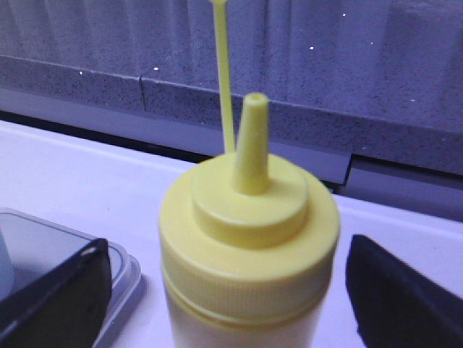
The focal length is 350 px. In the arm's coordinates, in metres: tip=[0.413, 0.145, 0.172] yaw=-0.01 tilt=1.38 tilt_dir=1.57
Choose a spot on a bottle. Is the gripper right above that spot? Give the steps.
Bottle: at (249, 222)
Spot straight below the gripper: (236, 262)
Offset right in the picture ≈ 0.006 m
Offset up in the picture ≈ -0.008 m (as if seen from straight overhead; perspective puts the point's pixel above the landing spot)
Picture right, in the arm's axes = (cos(yaw), sin(yaw)) = (cos(-0.01), sin(-0.01)) = (1.000, -0.010)
Picture up, in the arm's axes = (-sin(yaw), cos(yaw)) = (0.010, 1.000)
Move = offset right * picture right + offset up * picture up = 0.006 * (1.000, -0.010) + (-0.008) * (0.010, 1.000) = (0.006, -0.008) m
Target = tip + move = (0.413, 0.145) + (0.006, -0.008) = (0.419, 0.137) m
Length of the move = sqrt(0.006^2 + (-0.008)^2) = 0.010 m
Lined up (within 0.02 m)? 0.010 < 0.02, so yes
